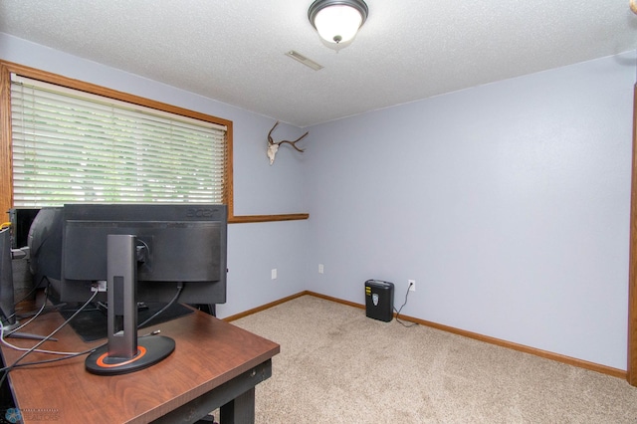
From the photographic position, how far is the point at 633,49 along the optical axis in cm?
201

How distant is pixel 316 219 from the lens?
3.92 meters

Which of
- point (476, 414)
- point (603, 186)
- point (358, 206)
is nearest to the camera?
point (476, 414)

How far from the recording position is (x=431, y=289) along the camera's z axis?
2.93 m

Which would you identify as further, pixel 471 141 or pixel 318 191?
pixel 318 191

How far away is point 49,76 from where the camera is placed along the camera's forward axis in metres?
1.99

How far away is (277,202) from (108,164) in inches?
71.7

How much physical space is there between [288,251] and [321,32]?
2698 millimetres

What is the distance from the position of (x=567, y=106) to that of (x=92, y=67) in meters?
3.69

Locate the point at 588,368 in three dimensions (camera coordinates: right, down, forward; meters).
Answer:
(2.04, 1.18, 2.17)

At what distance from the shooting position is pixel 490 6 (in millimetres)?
1593

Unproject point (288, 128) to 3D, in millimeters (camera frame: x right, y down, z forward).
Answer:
(-406, -1110, 3832)

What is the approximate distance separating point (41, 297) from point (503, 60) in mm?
3414

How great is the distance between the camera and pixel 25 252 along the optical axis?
1.54m

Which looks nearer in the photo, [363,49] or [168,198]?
[363,49]

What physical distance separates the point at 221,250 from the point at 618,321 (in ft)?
9.22

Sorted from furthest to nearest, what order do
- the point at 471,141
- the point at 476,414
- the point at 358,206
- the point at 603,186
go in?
the point at 358,206, the point at 471,141, the point at 603,186, the point at 476,414

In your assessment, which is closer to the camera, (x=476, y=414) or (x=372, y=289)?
(x=476, y=414)

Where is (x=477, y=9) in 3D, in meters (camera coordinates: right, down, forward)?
(0.89, -1.14, 1.62)

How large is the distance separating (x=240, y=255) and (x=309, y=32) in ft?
7.51

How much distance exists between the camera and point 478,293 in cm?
267

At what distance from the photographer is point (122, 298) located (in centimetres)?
88

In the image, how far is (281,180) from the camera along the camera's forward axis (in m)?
3.74
